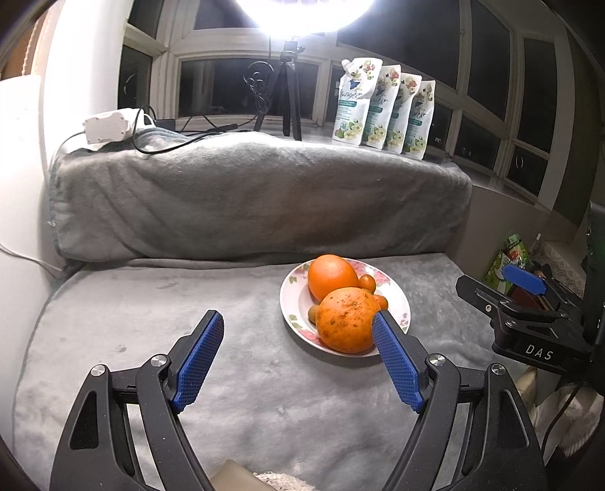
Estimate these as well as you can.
- So how far away from us is point x=359, y=103 in this picture?
- ~17.0 inches
- Compute the depth difference, the white floral plate @ x=295, y=298 minus point x=232, y=391.
- ~4.1 inches
- camera to the rolled grey blanket bolster @ x=257, y=200 distance pls
- ~12.5 inches
- From the camera, how far is point x=300, y=234?
- ~14.5 inches
- Point x=166, y=118 — depth?
- ~30.8 inches
- is point x=317, y=319 nearer to camera compared to point x=413, y=140
Write 1 for yes and 0 for no.
- 1
- Estimate depth: point x=166, y=240.
- ~13.1 inches
